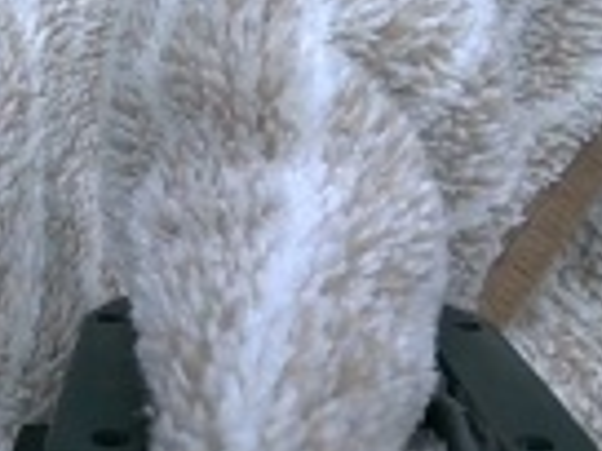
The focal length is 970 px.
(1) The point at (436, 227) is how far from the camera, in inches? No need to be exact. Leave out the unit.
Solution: 4
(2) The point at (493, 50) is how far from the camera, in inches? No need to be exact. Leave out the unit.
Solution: 4
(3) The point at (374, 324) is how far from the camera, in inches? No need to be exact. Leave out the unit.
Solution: 3
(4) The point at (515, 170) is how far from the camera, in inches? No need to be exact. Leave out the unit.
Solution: 4
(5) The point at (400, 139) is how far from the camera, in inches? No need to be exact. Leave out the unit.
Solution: 4
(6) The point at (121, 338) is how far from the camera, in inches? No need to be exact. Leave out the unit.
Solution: 4
